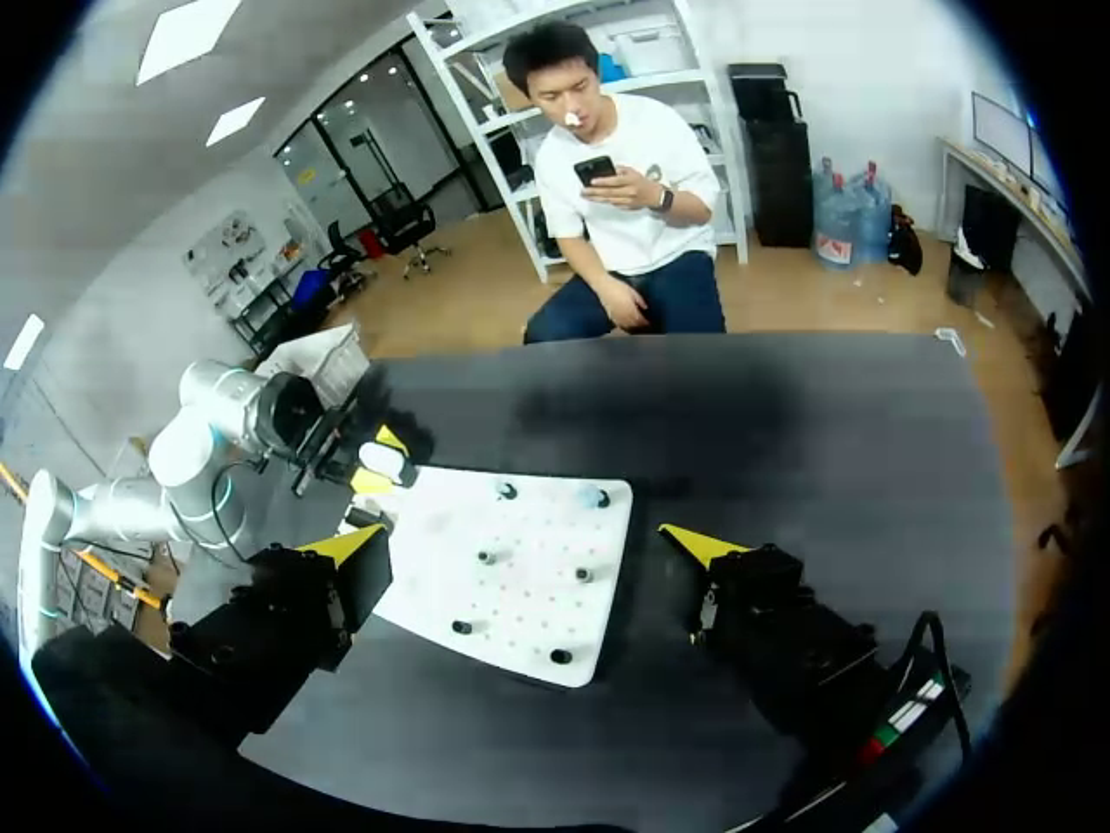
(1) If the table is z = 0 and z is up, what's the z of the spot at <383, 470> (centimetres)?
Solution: 4.5 cm.
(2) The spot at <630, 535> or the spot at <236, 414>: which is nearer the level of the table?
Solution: The spot at <630, 535>.
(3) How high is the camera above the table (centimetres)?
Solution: 26.0 cm.
